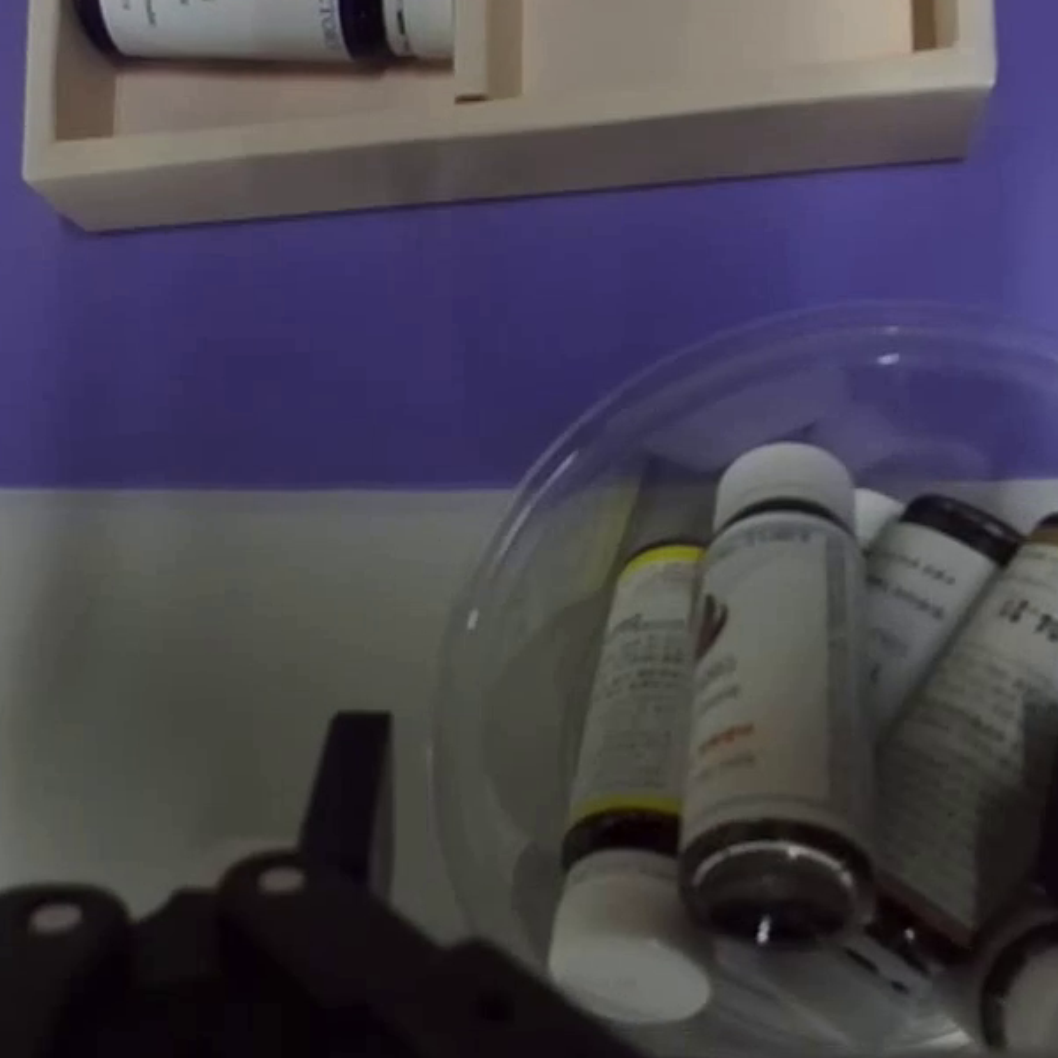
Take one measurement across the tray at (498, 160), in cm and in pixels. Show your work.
True size: about 17.9 cm
Edges: (25, 107), (979, 107)
Size in pixels = 979 - 25 = 954 px
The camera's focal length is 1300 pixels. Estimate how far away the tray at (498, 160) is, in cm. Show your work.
Depth = focal length * true size / size in pixels = 1300 * 17.9 / 954 = 24.4 cm
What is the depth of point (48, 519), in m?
0.274
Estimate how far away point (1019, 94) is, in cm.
24.5
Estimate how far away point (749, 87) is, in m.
0.227
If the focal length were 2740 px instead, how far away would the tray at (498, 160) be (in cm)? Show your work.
Depth = focal length * true size / size in pixels = 2740 * 17.9 / 954 = 51.4 cm
